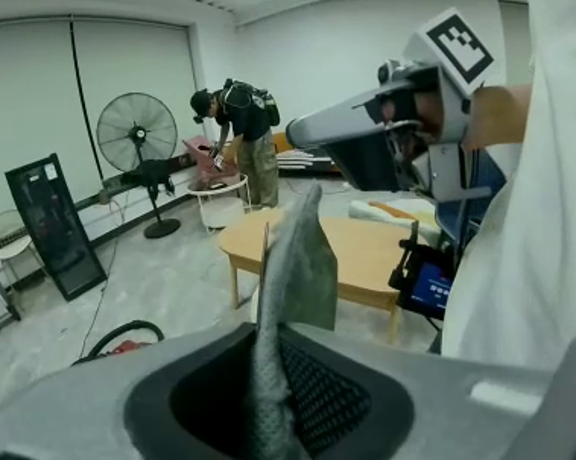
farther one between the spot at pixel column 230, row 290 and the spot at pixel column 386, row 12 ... The spot at pixel column 386, row 12
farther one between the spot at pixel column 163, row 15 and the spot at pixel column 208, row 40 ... The spot at pixel column 208, row 40
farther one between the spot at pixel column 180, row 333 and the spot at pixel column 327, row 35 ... The spot at pixel column 327, row 35
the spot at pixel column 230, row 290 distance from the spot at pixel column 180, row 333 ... 0.4 m
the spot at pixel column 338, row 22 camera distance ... 2.6 m
